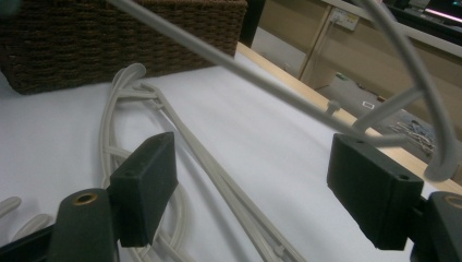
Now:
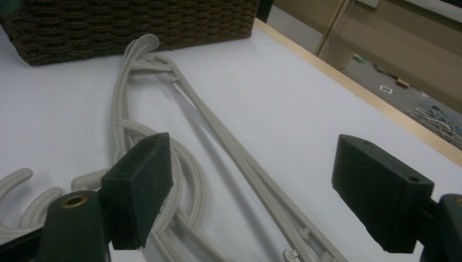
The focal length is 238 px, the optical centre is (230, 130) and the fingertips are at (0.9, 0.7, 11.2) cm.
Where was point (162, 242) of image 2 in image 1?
out of view
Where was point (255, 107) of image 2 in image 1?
[237, 130]
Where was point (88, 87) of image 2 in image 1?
[77, 115]
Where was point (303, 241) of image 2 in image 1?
[278, 258]
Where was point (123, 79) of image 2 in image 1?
[111, 106]
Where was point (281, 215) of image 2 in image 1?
[258, 234]
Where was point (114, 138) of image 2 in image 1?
[101, 164]
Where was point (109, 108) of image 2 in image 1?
[96, 135]
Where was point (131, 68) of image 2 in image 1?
[118, 96]
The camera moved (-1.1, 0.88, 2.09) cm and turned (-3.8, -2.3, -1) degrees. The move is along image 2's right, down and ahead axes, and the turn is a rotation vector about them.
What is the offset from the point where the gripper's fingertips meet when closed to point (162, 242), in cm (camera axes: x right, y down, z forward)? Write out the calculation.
In image 1: out of view, so can't triangulate
Depth by eye ~ 17.5 cm
Right of the camera = (x - centre x) * depth / focal length = (162 - 230) * 17.5 / 238 = -5.0 cm
Down from the camera = (y - centre y) * depth / focal length = (242 - 130) * 17.5 / 238 = 8.2 cm
From the fingertips = (right, down, depth) - fingertips = (-5.0, 8.2, 17.5) - (0.9, 0.7, 11.2) = (-5.9, 7.5, 6.3) cm
Would closing now pinch that exact spot? no
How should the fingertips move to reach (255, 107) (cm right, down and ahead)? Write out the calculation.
In image 1: (237, 130)
Lens distortion: small
Without the rotation = (237, 130) rotated by (3.8, 2.3, 1) degrees = (247, 114)
Shift in x = 247 - 255 = -8 px, too small to triangulate
Depth by eye ~ 33.2 cm
Right of the camera = (x - centre x) * depth / focal length = (255 - 230) * 33.2 / 238 = 3.5 cm
Down from the camera = (y - centre y) * depth / focal length = (107 - 130) * 33.2 / 238 = -3.2 cm
From the fingertips = (right, down, depth) - fingertips = (3.5, -3.2, 33.2) - (0.9, 0.7, 11.2) = (2.6, -3.9, 22.0) cm
Would closing now pinch that exact spot? no
